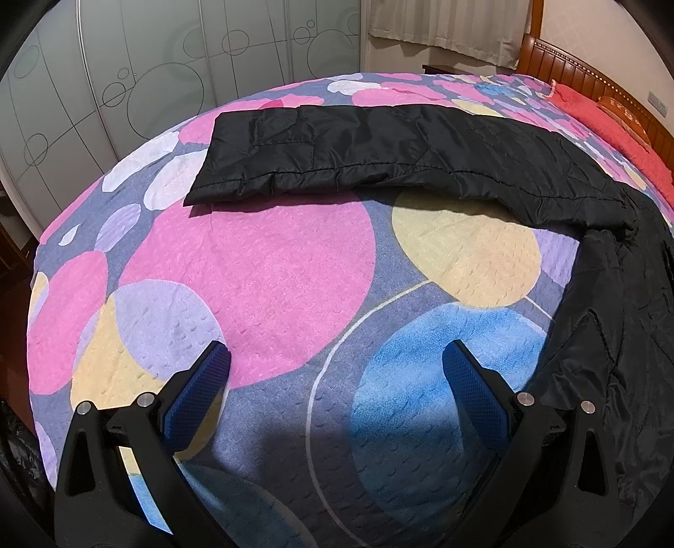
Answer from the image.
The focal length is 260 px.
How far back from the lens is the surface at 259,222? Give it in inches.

5.7

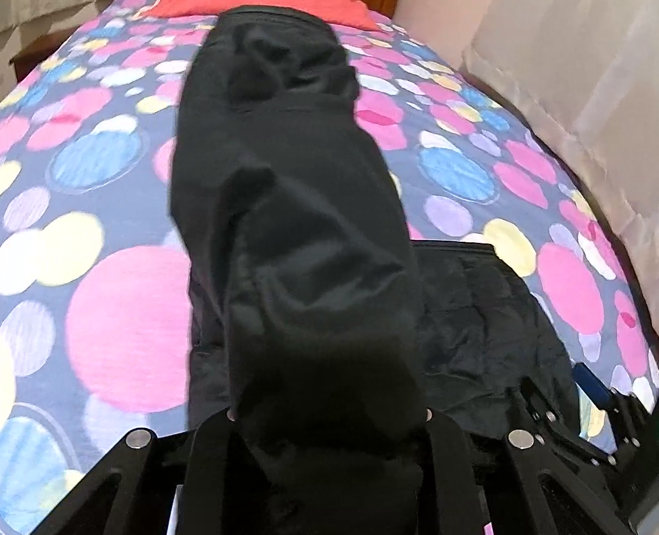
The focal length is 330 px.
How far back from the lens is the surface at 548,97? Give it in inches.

26.9

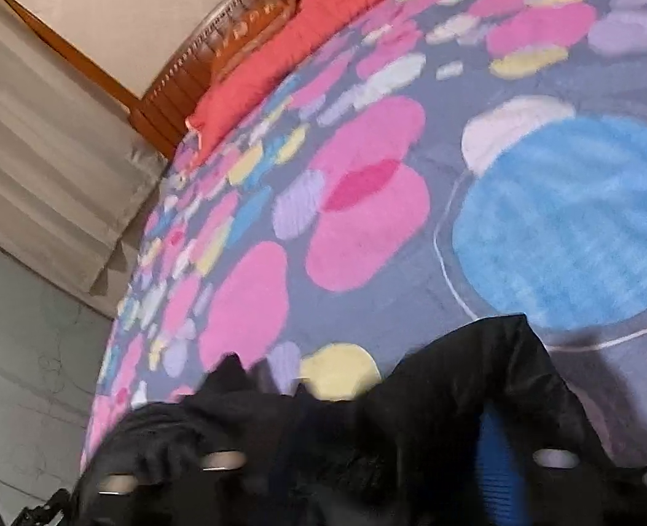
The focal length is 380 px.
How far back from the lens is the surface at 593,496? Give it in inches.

1.9

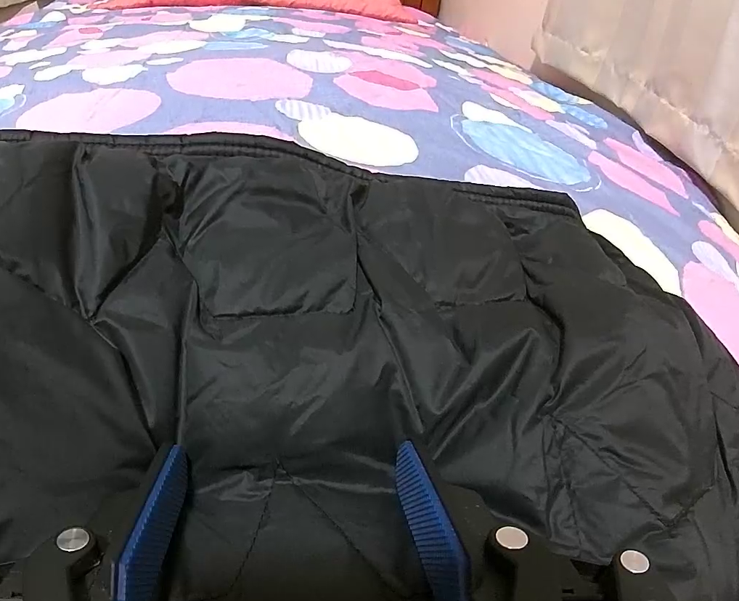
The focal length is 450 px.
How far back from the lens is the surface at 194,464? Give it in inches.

4.4

